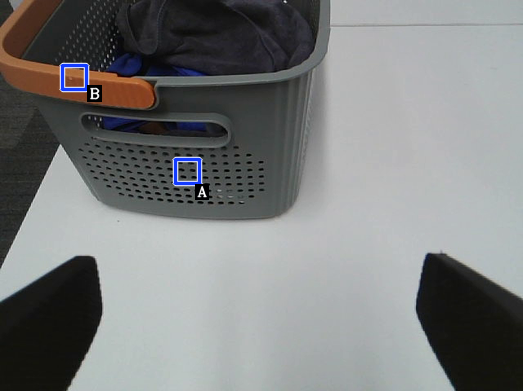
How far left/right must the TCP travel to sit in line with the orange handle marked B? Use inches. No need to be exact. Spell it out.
Five inches left.
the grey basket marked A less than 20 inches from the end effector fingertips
Yes.
